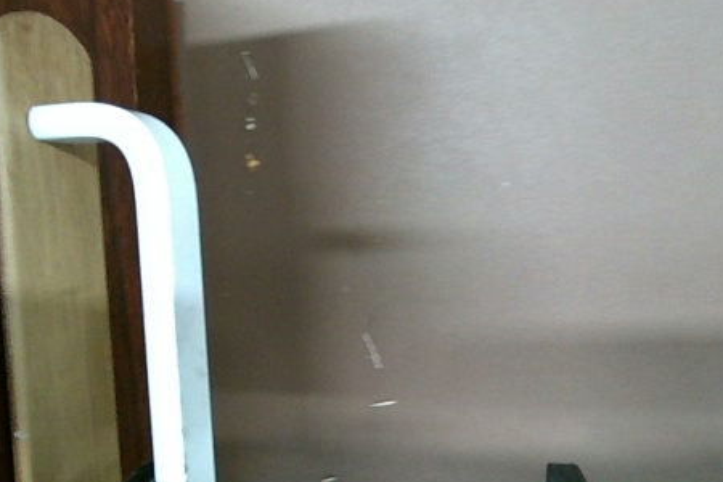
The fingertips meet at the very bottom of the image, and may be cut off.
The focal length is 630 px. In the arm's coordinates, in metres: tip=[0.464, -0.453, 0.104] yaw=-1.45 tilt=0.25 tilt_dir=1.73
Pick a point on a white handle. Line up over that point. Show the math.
White handle: pixel (153, 151)
Going straight down, the gripper lands at: (443, 359)
Offset right in the picture ≈ -0.036 m
Offset up in the picture ≈ 0.086 m
Picture right, in the arm's axes = (cos(yaw), sin(yaw)) = (cos(-1.45), sin(-1.45)) = (0.121, -0.993)
Picture up, in the arm's axes = (-sin(yaw), cos(yaw)) = (0.993, 0.121)
Move = offset right × picture right + offset up × picture up = -0.036 × (0.121, -0.993) + 0.086 × (0.993, 0.121) = (0.081, 0.046) m
Goal = tip + move = (0.464, -0.453) + (0.081, 0.046) = (0.545, -0.407) m
Distance to move = √(0.081² + 0.046²) = 0.093 m
Lined up to begin with (within 0.02 m)? 0.093 ≥ 0.02, so no
